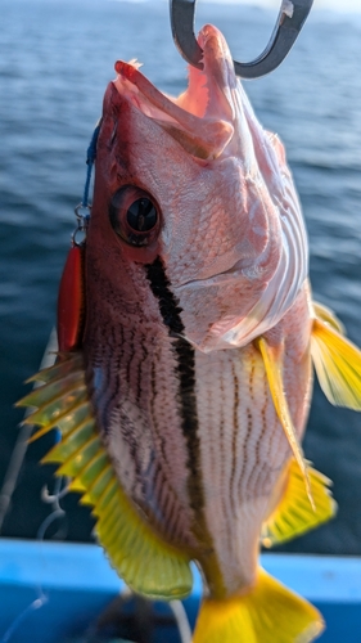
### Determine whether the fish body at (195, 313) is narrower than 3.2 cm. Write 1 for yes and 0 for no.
0

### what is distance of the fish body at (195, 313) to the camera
approximately 10.5 in

